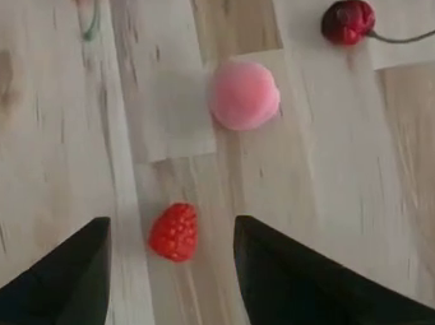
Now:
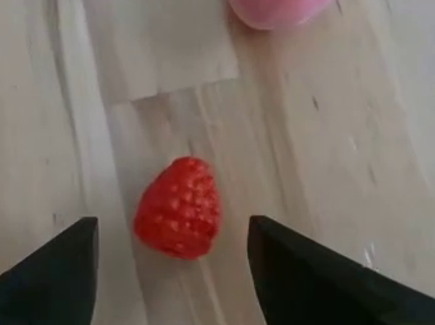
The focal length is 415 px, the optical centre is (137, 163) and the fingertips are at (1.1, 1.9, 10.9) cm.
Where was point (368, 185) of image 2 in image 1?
[286, 224]
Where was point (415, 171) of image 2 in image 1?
[315, 218]
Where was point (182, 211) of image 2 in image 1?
[176, 236]
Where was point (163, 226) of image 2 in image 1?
[166, 243]
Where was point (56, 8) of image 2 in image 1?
[105, 97]
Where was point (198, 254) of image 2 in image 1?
[184, 259]
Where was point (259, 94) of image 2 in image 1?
[227, 164]
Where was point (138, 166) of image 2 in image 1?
[151, 203]
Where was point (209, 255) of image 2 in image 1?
[190, 260]
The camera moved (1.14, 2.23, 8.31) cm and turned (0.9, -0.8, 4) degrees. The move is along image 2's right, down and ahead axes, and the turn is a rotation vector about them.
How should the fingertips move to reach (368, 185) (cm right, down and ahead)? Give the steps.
Match in image 1: (286, 224)
Lens distortion: small
Corrected for the turn = (286, 224) rotated by (-0.9, 0.8, -4) degrees = (297, 220)
Shift in x = 297 - 368 = -71 px
Pixels from centre = 297 - 137 = 160 px
Depth = (focal length * move right - pixels from centre * move ahead) / shift = (415 * 1.14 - 160 * 8.31) / (-71) = (473.1 - 1329.6) / (-71) = -856.5 / (-71) = 12.1 cm
Right of the camera = (x - centre x) * depth / focal length = (368 - 137) * 12.1 / 415 = 6.7 cm
Down from the camera = (y - centre y) * depth / focal length = (185 - 163) * 12.1 / 415 = 0.6 cm
Offset = (right, down, depth) - fingertips = (6.7, 0.6, 12.1) - (1.1, 1.9, 10.9) = (5.6, -1.3, 1.2) cm
Between the fingers? no
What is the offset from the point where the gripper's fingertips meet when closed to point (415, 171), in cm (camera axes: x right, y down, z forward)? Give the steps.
Match in image 1: (315, 218)
Lens distortion: small
Corrected for the turn = (315, 218) rotated by (-0.9, 0.8, -4) degrees = (326, 212)
Shift in x = 326 - 415 = -89 px
Pixels from centre = 326 - 137 = 189 px
Depth = (focal length * move right - pixels from centre * move ahead) / shift = (415 * 1.14 - 189 * 8.31) / (-89) = (473.1 - 1570.59) / (-89) = -1097.49 / (-89) = 12.3 cm
Right of the camera = (x - centre x) * depth / focal length = (415 - 137) * 12.3 / 415 = 8.2 cm
Down from the camera = (y - centre y) * depth / focal length = (171 - 163) * 12.3 / 415 = 0.2 cm
Offset = (right, down, depth) - fingertips = (8.2, 0.2, 12.3) - (1.1, 1.9, 10.9) = (7.1, -1.7, 1.4) cm
Between the fingers? no
